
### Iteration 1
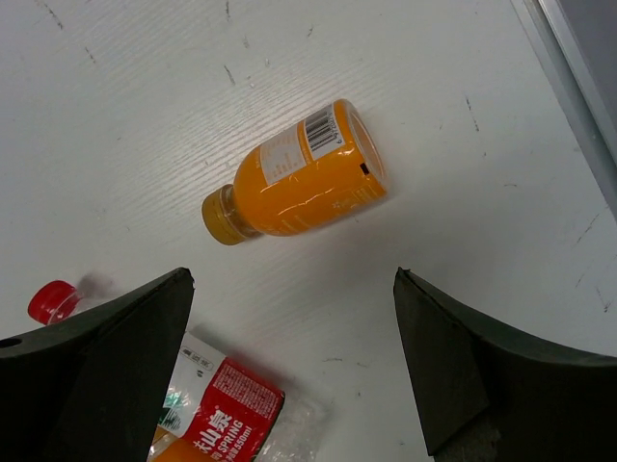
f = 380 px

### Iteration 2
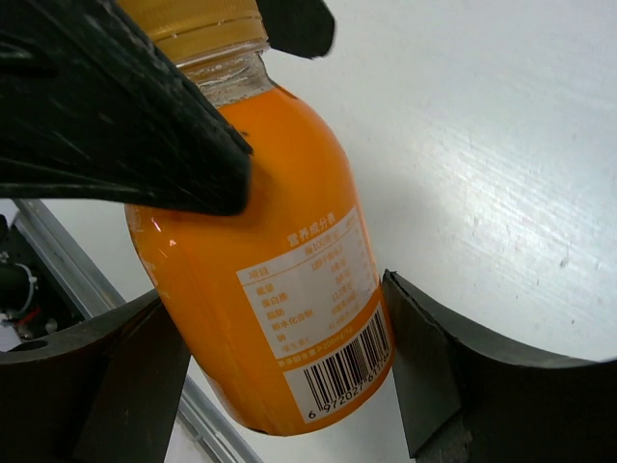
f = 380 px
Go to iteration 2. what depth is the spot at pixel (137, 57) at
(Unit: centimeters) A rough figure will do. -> 6 cm
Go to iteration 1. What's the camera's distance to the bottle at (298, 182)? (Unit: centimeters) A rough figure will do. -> 21 cm
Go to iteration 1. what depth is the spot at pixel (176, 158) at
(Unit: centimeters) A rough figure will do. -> 28 cm
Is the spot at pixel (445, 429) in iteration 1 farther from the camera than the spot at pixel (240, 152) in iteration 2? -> yes
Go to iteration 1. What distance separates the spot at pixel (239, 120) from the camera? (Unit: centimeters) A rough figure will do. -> 27 cm
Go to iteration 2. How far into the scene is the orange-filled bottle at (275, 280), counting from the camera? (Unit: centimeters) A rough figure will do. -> 8 cm
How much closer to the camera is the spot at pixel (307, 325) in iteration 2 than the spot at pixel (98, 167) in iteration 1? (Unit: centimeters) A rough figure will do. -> 20 cm
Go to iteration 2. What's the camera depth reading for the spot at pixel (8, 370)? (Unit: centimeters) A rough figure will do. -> 5 cm
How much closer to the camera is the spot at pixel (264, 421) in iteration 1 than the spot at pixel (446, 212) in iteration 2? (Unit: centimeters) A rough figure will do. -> 4 cm
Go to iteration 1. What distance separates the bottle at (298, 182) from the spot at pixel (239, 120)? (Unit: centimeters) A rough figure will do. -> 9 cm
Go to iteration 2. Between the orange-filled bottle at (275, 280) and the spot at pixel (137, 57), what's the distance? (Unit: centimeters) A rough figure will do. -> 5 cm
